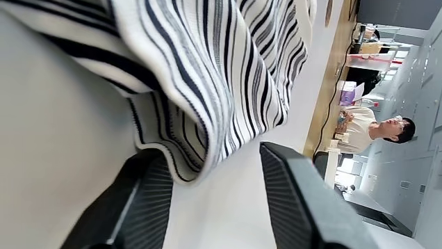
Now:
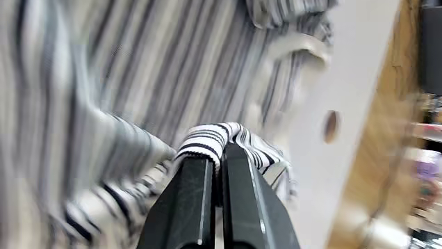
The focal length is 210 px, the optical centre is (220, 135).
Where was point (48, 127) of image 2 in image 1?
out of view
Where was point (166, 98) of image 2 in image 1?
out of view
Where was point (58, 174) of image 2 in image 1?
out of view
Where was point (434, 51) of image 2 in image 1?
out of view
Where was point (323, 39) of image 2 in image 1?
out of view
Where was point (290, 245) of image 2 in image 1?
on the gripper
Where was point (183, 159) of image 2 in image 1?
on the gripper
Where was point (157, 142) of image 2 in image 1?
out of view
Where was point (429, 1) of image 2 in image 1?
out of view
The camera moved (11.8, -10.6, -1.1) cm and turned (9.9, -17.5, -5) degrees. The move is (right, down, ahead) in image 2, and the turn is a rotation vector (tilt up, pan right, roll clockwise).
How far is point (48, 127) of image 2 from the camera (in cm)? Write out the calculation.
Same point in image 1: out of view, so can't triangulate
Depth ≈ 9.4 cm
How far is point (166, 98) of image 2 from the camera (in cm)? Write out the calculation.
Same point in image 1: out of view, so can't triangulate
Depth ≈ 13.0 cm
